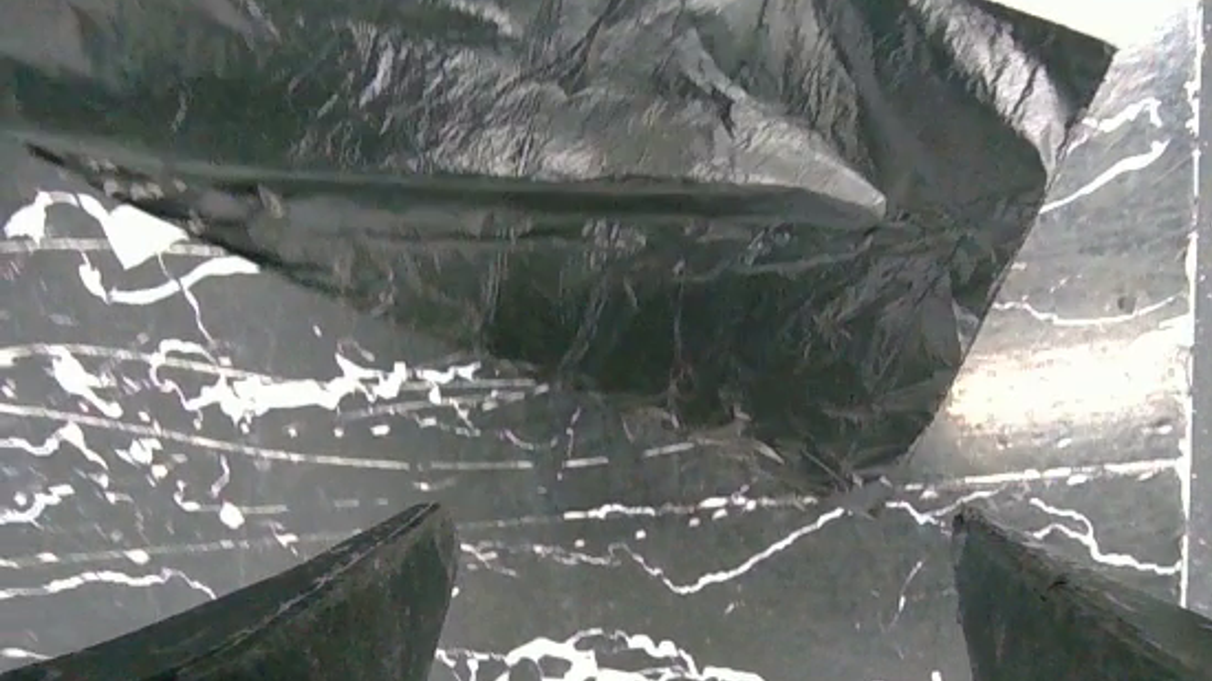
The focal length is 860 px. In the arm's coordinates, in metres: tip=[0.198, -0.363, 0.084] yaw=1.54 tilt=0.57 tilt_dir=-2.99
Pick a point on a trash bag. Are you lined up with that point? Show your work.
Trash bag: pixel (688, 164)
Going straight down, the gripper lands at: (733, 412)
Gap right in the picture ≈ -0.011 m
Gap up in the picture ≈ 0.061 m
Picture right, in the arm's axes = (cos(yaw), sin(yaw)) = (cos(1.54), sin(1.54)) = (0.031, 1.000)
Picture up, in the arm's axes = (-sin(yaw), cos(yaw)) = (-1.000, 0.031)
Move = gap right × picture right + gap up × picture up = -0.011 × (0.031, 1.000) + 0.061 × (-1.000, 0.031) = (-0.061, -0.009) m
New position = tip + move = (0.198, -0.363) + (-0.061, -0.009) = (0.137, -0.372) m
Distance to move = √((-0.061)² + (-0.009)²) = 0.062 m
Lined up (within 0.02 m)? 0.062 ≥ 0.02, so no
